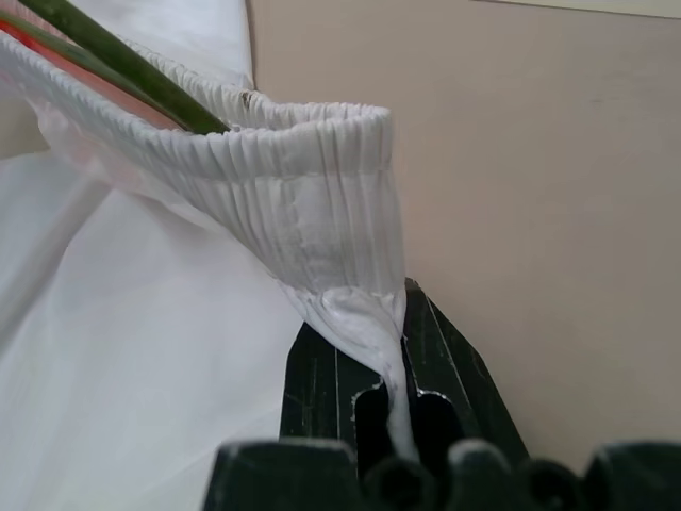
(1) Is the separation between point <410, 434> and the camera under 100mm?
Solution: yes
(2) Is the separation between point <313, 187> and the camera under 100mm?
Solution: yes
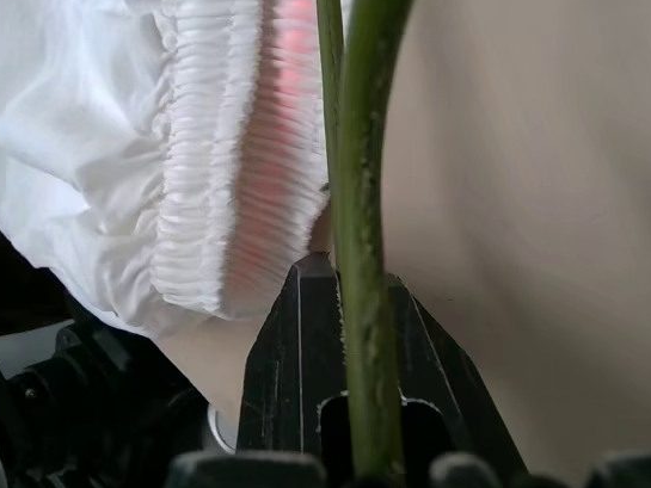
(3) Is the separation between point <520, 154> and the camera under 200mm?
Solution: yes
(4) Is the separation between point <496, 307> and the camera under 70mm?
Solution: no
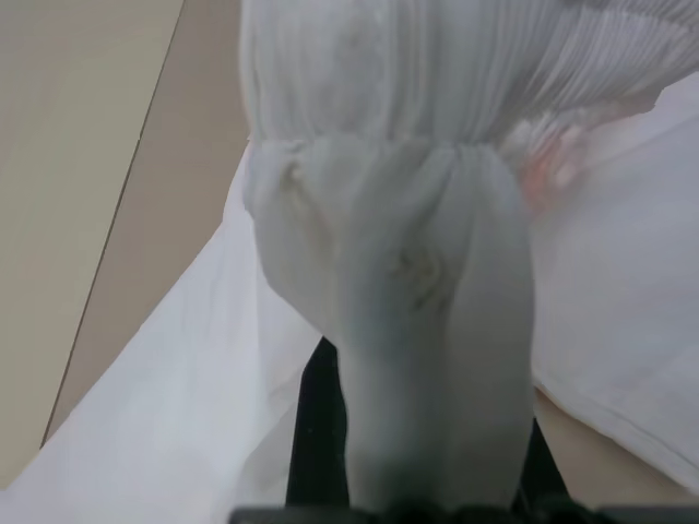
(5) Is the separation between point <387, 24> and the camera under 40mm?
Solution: no
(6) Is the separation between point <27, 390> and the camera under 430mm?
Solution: yes
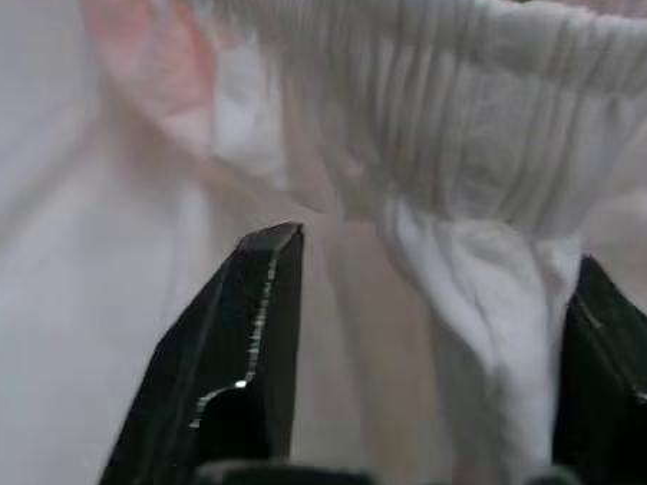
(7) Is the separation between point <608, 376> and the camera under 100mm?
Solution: yes
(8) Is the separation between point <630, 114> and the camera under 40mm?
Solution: no
